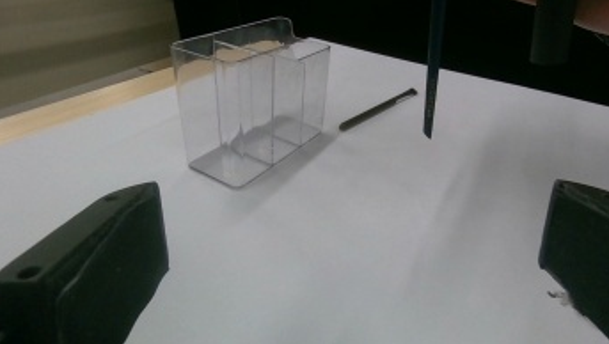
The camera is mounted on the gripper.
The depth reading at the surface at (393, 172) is 33.2 cm.
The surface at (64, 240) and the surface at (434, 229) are 25.0 cm apart.
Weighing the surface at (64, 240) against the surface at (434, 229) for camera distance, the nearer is the surface at (64, 240).
